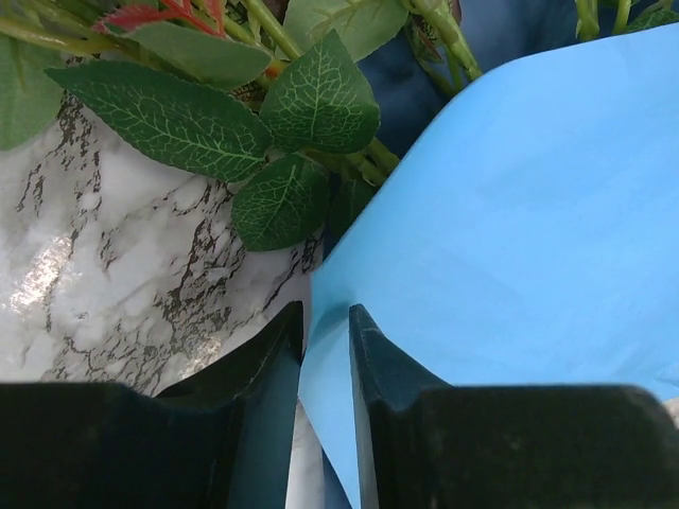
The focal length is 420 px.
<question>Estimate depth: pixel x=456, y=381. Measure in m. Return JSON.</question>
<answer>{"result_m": 0.206}</answer>
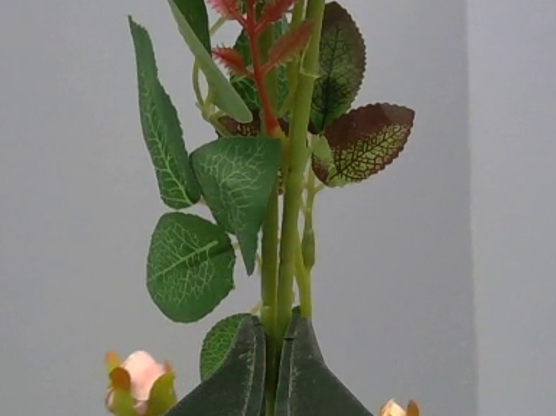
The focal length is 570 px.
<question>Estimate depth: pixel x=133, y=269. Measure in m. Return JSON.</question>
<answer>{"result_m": 0.487}</answer>
